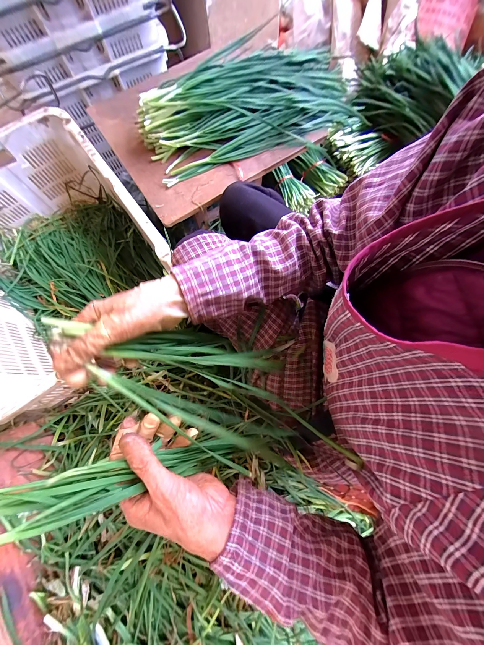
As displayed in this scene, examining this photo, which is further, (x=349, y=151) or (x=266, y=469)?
(x=349, y=151)

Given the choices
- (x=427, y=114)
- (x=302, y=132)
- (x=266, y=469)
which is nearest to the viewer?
(x=266, y=469)

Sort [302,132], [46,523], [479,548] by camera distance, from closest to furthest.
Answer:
[479,548] → [46,523] → [302,132]

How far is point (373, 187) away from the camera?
0.25 metres

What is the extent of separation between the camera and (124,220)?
79.2 centimetres

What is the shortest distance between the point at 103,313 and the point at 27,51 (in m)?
0.82

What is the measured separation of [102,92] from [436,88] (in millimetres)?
896

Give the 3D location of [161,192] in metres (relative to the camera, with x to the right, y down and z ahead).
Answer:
(-0.171, -0.276, 0.500)

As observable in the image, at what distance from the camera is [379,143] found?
693 millimetres

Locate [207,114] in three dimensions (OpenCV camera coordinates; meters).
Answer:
(-0.069, -0.417, 0.474)

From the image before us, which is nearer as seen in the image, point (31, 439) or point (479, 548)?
point (479, 548)

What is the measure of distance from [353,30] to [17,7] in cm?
91.5

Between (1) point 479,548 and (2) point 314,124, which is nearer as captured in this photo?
(1) point 479,548

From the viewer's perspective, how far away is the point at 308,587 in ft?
0.65

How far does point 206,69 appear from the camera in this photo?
46.0 cm

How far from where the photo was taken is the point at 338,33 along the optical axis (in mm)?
774

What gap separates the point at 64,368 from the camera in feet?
0.66

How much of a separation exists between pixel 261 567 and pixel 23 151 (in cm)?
99.3

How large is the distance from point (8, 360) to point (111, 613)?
1.738ft

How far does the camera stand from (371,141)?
27.42 inches

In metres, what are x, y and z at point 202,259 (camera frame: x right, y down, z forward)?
(-0.044, -0.070, 0.261)

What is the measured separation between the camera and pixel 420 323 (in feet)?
0.53

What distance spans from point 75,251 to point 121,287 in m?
0.18
